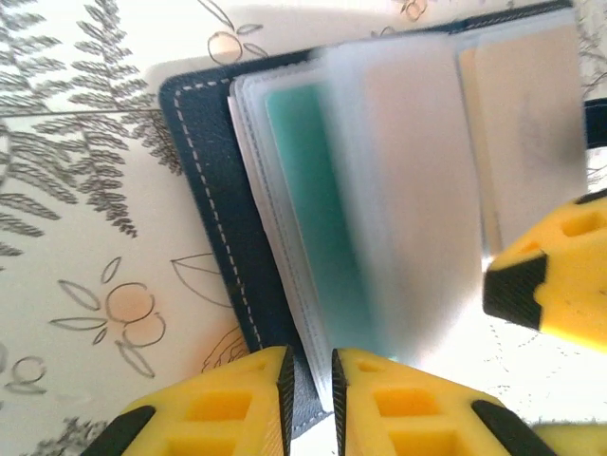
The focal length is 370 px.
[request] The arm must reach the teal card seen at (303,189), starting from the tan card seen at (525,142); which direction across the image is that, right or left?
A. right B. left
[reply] B.
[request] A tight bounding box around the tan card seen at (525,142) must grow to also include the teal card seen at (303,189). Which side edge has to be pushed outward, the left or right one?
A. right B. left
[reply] B.
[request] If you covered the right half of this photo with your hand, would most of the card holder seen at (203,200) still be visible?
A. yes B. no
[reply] A.
